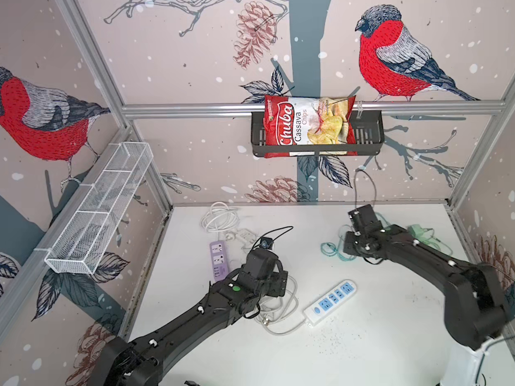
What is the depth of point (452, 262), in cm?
56.1
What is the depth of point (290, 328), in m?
0.898
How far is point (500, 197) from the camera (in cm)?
99.8
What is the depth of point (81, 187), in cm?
77.6
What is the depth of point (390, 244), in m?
0.667
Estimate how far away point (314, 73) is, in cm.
91.8
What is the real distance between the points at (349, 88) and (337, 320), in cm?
72.8
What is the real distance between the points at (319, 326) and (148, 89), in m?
0.896
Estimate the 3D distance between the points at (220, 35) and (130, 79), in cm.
31.2
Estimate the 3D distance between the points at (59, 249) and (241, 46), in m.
0.705
